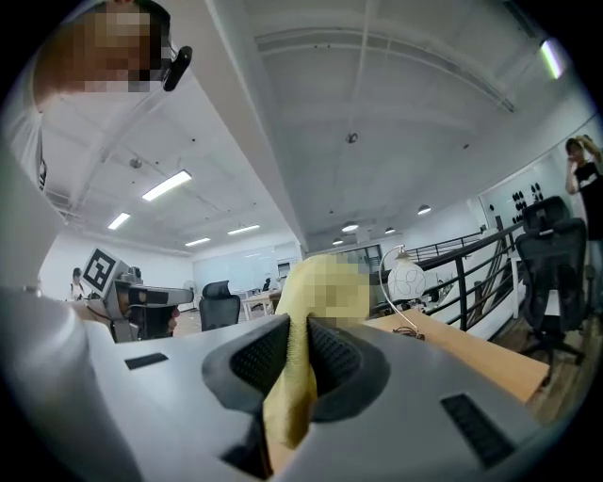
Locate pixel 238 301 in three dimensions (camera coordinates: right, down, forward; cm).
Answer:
(-56.3, 52.7, 117.8)

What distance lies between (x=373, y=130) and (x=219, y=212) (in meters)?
5.166

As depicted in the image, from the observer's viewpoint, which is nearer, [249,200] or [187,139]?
[187,139]

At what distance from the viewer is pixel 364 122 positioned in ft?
6.866

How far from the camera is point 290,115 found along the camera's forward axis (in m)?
1.872

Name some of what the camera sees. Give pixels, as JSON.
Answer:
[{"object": "cloth", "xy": [288, 400]}]

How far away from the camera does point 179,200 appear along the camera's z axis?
338.5 centimetres

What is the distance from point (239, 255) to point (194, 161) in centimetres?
400.3

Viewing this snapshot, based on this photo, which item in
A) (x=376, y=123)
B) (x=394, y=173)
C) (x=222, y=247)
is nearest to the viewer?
(x=376, y=123)

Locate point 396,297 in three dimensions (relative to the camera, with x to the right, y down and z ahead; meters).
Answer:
(0.324, 0.183, 0.417)

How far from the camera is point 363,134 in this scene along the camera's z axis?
236.7cm

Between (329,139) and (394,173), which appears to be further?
(394,173)

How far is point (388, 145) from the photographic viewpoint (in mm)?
2655

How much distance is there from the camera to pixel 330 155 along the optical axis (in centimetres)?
295.6

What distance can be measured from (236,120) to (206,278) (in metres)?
6.530

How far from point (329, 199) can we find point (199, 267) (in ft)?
20.765

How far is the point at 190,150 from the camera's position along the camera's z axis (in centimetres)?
202.8

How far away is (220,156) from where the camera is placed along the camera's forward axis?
2443mm
